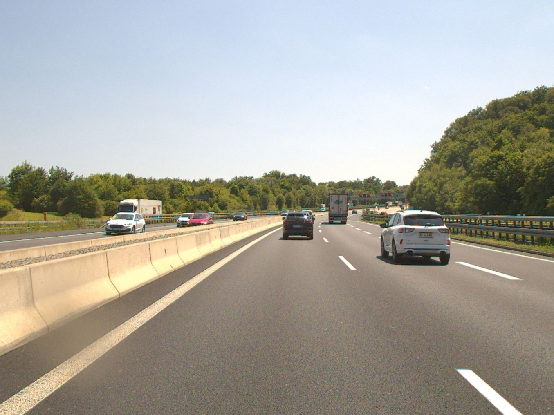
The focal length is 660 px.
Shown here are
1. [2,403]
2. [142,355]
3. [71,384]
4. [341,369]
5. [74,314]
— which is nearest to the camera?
[2,403]

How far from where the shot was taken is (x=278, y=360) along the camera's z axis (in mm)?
7031

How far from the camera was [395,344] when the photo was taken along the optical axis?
773 centimetres

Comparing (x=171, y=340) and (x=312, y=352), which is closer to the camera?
(x=312, y=352)

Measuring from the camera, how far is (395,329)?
29.0 ft

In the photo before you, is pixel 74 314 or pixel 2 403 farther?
pixel 74 314

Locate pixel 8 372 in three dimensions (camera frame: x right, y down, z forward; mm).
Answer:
(-2549, 1498, 6377)

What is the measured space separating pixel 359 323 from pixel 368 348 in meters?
1.64

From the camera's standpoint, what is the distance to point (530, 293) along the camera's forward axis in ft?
42.4

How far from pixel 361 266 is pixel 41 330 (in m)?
12.5

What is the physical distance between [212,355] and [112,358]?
1045 mm

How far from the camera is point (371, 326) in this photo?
29.6ft

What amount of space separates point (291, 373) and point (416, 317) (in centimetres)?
400

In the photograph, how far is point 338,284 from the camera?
47.8ft

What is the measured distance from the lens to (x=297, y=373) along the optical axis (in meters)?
6.39

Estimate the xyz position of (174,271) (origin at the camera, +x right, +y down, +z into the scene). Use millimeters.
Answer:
(-2620, 1571, 17025)

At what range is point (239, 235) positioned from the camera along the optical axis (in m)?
37.1

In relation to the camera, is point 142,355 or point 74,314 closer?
point 142,355

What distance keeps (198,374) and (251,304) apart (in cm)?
473

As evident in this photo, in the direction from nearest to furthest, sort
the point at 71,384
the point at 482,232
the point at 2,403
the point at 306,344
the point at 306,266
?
the point at 2,403, the point at 71,384, the point at 306,344, the point at 306,266, the point at 482,232

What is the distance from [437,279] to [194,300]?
6.82 meters

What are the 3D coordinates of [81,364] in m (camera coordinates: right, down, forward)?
(-1.97, 1.51, 6.75)

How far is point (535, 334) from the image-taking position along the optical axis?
854 centimetres
